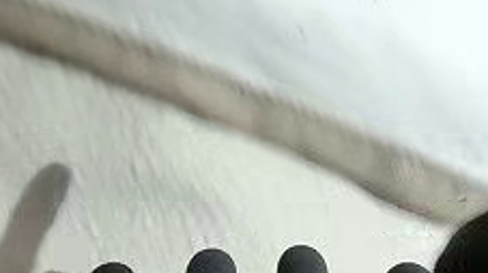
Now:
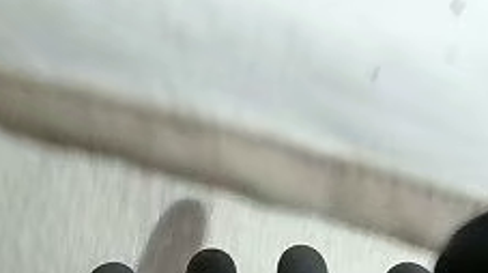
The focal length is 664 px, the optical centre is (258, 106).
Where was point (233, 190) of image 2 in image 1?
[179, 106]
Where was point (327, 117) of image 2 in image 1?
[263, 61]
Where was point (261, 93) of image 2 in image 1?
[214, 36]
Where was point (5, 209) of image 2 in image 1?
out of view
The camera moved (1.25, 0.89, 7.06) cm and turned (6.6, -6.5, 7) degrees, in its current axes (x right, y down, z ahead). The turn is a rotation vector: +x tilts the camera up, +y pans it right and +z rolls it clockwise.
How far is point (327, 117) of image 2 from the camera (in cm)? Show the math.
Match in image 1: (263, 61)
Lens distortion: small
With the camera's turn undone = (263, 61) rotated by (-6.6, 6.5, -7) degrees = (338, 133)
Shift in y = 133 - 117 = 16 px
Pixels from centre = 133 - 106 = 27 px
Depth = (focal length * move down - pixels from centre * move ahead) / shift = (664 * 0.89 - 27 * 7.06) / 16 = (590.96 - 190.62) / 16 = 400.34 / 16 = 25.0 cm
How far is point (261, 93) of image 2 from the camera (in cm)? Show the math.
Match in image 1: (214, 36)
Lens distortion: small
With the camera's turn undone = (214, 36) rotated by (-6.6, 6.5, -7) degrees = (286, 114)
Shift in x = 286 - 261 = 25 px
Pixels from centre = 286 - 258 = 28 px
Depth = (focal length * move right - pixels from centre * move ahead) / shift = (664 * 1.25 - 28 * 7.06) / 25 = (830 - 197.68) / 25 = 632.32 / 25 = 25.3 cm
